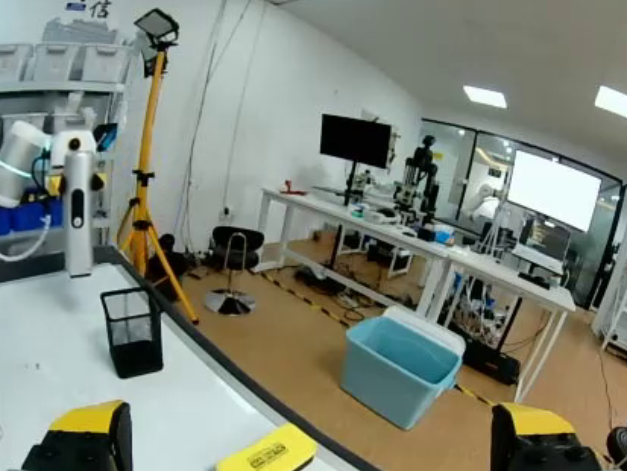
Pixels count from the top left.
**Question:** Say which is more distant from the camera: the spot at (548, 369) or the spot at (248, 448).
1: the spot at (248, 448)
2: the spot at (548, 369)
**Answer:** 2

**Question:** Could you check if the spot at (465, 423) is closer to the camera than 2 ft?
1: No
2: Yes
**Answer:** 1

**Question:** What's the depth to the eraser at (267, 461)?
1: 0.5 ft
2: 0.8 ft
**Answer:** 2

